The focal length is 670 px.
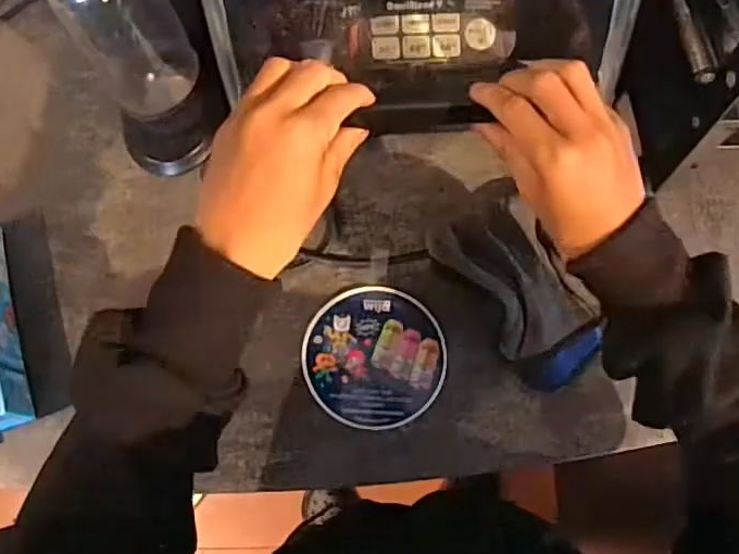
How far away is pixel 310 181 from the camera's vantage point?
0.338 metres

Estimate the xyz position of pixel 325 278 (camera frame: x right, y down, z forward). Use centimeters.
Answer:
(-3.8, 0.1, 57.5)

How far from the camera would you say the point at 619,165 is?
341 millimetres

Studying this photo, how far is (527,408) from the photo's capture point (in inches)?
20.97

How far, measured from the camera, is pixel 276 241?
1.122ft

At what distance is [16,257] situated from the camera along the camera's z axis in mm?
589

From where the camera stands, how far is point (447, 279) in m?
0.550

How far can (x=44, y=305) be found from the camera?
1.898 feet

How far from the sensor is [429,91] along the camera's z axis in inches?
15.68

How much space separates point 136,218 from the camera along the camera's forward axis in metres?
0.597
